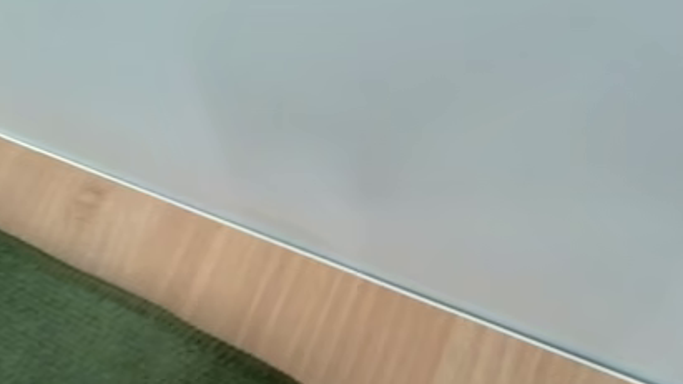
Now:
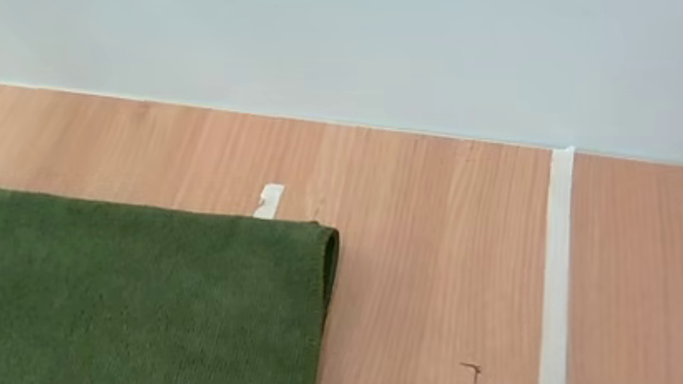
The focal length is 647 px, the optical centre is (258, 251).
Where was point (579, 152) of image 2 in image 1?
out of view
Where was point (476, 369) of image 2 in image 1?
out of view
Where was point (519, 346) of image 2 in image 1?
out of view
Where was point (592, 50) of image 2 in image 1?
out of view
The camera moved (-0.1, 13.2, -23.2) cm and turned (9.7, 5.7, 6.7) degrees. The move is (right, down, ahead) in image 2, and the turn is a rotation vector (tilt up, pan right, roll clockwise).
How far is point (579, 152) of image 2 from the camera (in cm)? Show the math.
In image 1: out of view, so can't triangulate
Depth ≈ 38.9 cm
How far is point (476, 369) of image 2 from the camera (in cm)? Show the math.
In image 1: out of view, so can't triangulate
Depth ≈ 32.7 cm
